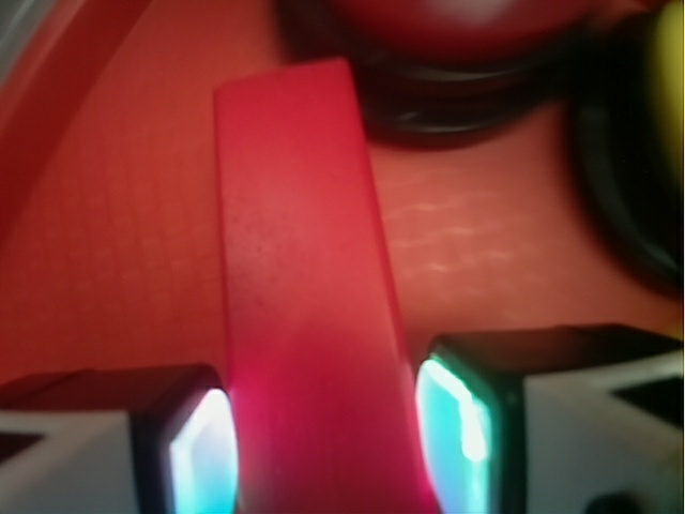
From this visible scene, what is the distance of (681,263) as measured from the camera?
0.074 meters

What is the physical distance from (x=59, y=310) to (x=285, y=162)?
84 millimetres

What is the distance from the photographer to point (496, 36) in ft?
0.212

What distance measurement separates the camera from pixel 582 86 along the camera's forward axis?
8.0 centimetres

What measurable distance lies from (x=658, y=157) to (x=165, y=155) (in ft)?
0.396

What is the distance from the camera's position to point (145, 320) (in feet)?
0.325

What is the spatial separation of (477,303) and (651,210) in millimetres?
44

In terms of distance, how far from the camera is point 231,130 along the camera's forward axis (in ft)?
0.272

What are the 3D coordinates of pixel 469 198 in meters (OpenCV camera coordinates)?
(0.037, -0.016, 0.091)

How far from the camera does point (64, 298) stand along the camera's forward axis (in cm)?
10.2

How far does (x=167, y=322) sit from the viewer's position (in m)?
0.098

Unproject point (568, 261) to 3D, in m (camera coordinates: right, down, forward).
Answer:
(0.063, 0.000, 0.088)

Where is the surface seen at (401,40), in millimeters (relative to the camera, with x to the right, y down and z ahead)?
(15, -44, 68)

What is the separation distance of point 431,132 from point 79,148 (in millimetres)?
103

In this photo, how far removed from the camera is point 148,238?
0.100 metres

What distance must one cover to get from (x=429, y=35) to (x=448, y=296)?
0.059 meters

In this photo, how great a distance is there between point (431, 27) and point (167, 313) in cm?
9.4

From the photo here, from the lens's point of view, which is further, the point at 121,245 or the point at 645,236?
the point at 121,245

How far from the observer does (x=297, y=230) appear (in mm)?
76

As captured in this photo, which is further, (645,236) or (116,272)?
(116,272)
